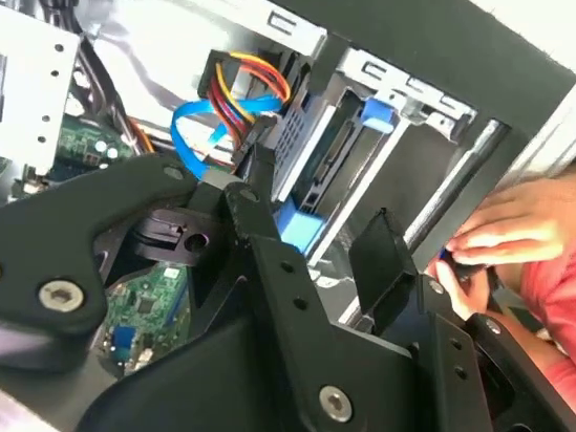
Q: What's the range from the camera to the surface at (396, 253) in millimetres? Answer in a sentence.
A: It's about 128 mm away.
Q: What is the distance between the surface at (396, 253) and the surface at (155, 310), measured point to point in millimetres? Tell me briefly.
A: approx 384 mm
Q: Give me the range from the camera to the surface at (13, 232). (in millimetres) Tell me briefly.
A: 68 mm.
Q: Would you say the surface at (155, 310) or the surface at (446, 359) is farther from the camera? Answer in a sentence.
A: The surface at (155, 310) is the more distant one.
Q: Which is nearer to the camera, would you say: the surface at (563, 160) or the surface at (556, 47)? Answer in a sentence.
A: The surface at (556, 47) sits closer.
